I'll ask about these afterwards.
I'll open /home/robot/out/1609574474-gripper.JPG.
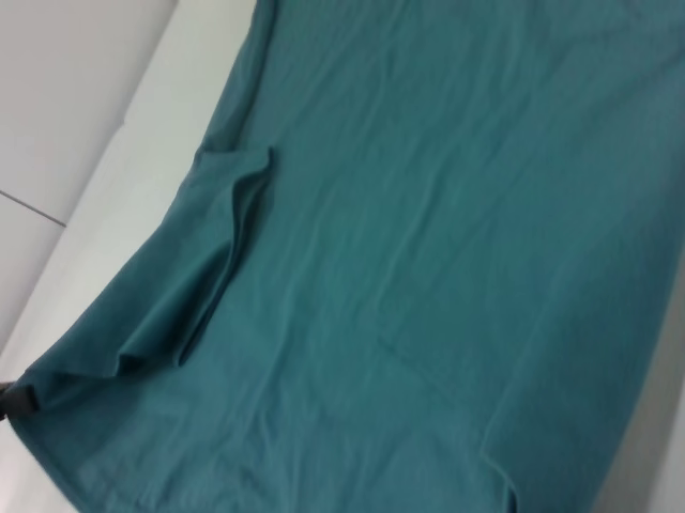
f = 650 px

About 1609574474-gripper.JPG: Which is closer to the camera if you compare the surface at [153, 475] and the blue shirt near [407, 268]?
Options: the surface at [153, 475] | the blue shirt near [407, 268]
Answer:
the blue shirt near [407, 268]
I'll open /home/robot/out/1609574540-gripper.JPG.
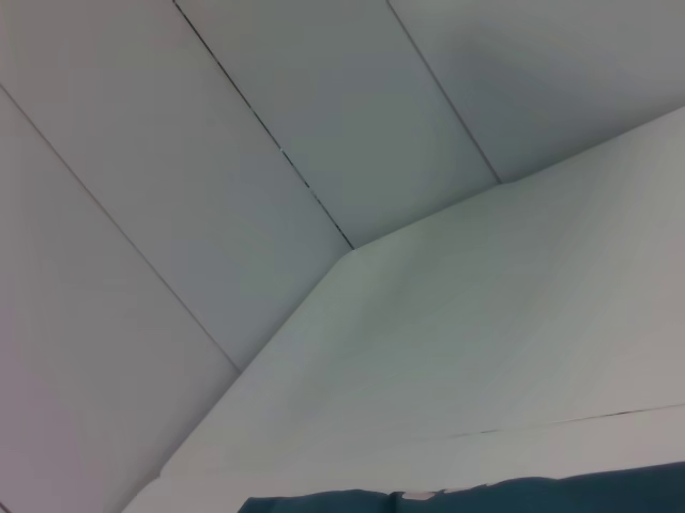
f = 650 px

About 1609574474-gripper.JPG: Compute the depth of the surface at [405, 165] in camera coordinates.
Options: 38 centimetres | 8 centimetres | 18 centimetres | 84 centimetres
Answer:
38 centimetres
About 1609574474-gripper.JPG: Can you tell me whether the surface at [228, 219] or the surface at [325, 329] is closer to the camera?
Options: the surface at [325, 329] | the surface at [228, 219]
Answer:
the surface at [325, 329]
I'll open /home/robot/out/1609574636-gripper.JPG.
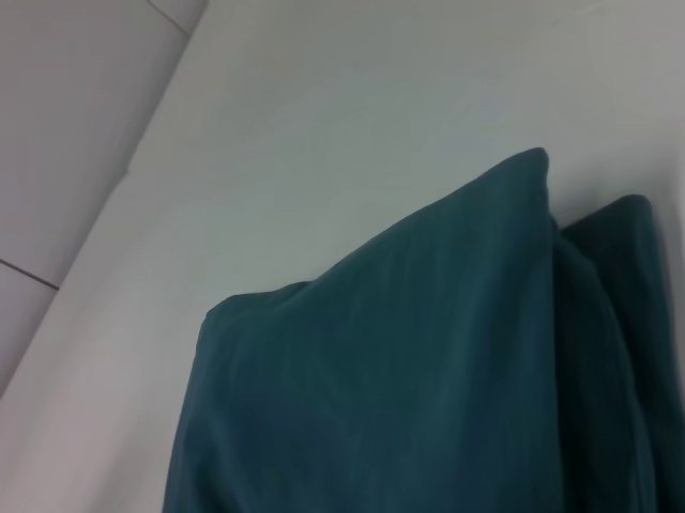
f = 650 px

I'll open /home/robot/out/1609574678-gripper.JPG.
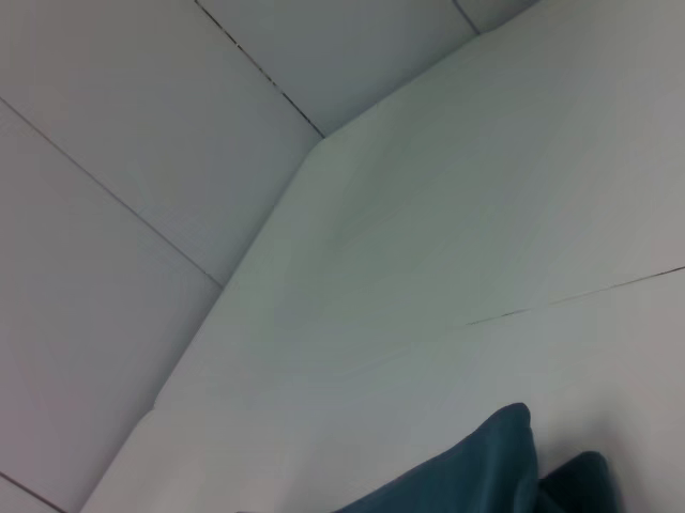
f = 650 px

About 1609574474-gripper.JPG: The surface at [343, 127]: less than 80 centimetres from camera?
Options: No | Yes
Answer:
Yes
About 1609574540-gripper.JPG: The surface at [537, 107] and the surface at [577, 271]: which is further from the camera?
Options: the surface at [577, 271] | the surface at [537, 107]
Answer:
the surface at [537, 107]
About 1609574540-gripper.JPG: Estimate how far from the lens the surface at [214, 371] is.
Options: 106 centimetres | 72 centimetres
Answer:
106 centimetres
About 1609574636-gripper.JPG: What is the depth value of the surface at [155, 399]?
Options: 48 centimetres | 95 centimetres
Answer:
48 centimetres
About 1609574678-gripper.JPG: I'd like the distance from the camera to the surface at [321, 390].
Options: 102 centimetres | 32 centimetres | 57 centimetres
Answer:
57 centimetres
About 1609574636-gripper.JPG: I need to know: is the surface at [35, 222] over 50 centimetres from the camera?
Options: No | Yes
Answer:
Yes
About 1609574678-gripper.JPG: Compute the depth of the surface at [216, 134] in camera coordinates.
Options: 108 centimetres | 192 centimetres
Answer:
108 centimetres
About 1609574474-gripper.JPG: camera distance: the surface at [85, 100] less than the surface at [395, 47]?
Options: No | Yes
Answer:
No
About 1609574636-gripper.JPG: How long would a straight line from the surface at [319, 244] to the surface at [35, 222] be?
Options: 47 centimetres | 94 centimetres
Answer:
47 centimetres
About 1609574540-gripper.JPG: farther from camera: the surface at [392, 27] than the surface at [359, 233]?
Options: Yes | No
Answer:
No
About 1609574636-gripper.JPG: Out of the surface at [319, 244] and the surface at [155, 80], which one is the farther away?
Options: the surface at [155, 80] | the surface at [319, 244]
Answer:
the surface at [155, 80]
